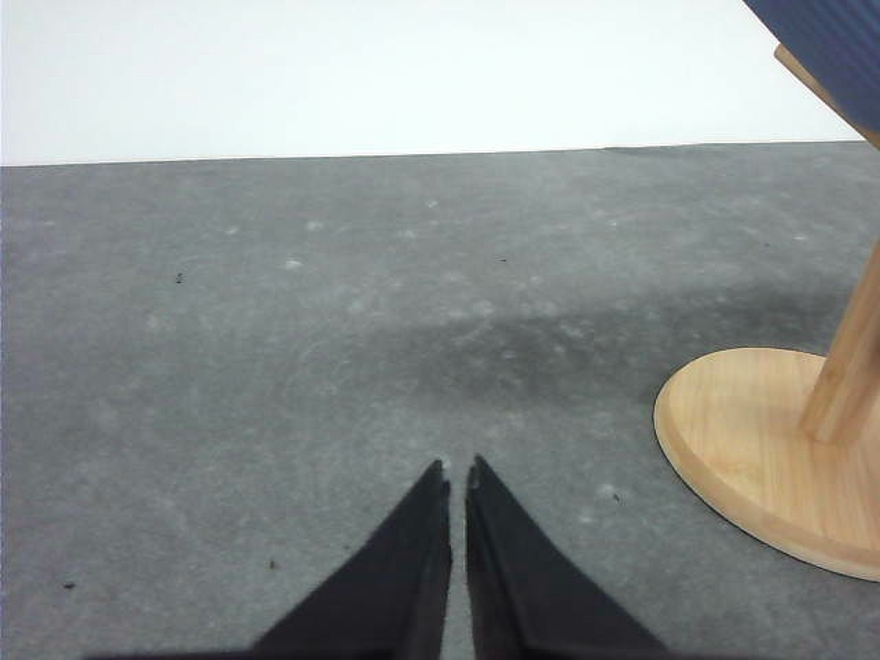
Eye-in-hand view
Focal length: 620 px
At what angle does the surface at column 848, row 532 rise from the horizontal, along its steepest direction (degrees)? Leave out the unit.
1
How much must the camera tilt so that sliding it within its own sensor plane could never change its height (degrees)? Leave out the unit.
58
